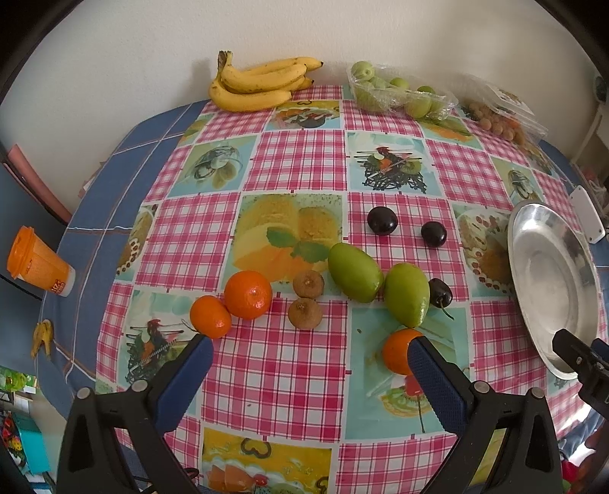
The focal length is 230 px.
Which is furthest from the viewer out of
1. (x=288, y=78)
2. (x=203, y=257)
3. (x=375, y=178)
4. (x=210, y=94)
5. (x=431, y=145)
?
(x=210, y=94)

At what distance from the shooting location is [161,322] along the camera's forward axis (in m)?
0.200

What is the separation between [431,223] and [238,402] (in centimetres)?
23.8

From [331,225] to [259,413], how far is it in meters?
0.186

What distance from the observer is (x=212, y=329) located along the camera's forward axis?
168mm

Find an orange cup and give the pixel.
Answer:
(38,262)

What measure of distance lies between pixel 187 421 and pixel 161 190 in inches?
11.76

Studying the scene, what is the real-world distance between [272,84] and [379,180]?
10.29 inches

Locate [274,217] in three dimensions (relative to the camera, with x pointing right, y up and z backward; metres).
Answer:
(-0.036, 0.052, -0.239)

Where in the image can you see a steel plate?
(548,281)

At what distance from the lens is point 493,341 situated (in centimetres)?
16.5

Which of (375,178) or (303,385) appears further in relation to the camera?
(375,178)

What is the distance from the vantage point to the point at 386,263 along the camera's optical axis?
209 millimetres

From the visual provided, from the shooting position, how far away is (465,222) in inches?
8.63

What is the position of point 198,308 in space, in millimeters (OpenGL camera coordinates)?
(-87, -33, -170)

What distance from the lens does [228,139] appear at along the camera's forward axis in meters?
0.306

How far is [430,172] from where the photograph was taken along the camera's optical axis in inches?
9.95

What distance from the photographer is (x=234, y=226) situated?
0.785 ft

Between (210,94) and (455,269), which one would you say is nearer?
(455,269)
